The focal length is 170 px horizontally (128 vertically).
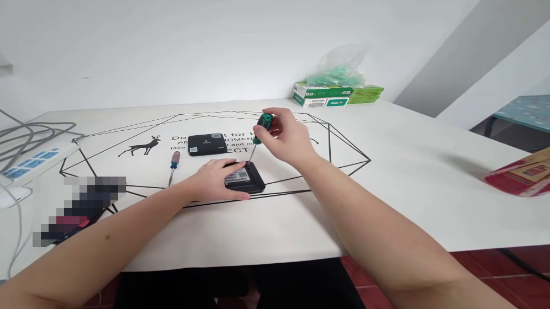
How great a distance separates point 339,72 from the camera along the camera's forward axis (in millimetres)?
813

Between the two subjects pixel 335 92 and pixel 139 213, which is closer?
pixel 139 213

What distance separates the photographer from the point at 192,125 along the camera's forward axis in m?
0.579

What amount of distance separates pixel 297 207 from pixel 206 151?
0.272m

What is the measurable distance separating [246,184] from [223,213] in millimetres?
88

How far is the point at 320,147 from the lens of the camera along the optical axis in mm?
563

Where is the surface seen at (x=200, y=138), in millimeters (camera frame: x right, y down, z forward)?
(-216, -60, 474)

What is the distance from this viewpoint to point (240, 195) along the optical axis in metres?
0.337

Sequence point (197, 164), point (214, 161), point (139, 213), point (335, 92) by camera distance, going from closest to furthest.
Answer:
point (139, 213), point (214, 161), point (197, 164), point (335, 92)

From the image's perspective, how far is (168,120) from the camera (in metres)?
0.586

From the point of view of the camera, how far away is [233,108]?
742mm

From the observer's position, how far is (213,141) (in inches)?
18.72

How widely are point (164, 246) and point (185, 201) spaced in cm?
9.2

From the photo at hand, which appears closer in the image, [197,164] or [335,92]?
[197,164]

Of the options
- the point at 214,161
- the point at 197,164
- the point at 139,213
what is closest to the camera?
the point at 139,213

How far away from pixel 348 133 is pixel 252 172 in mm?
400

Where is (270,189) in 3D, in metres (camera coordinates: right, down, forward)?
(-0.013, 0.100, 0.405)

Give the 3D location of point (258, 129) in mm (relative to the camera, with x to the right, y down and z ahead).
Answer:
(-31, -59, 315)

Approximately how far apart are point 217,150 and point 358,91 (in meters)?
0.700

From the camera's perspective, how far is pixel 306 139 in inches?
12.52

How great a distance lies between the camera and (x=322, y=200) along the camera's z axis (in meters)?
0.320

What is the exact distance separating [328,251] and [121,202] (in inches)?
15.34
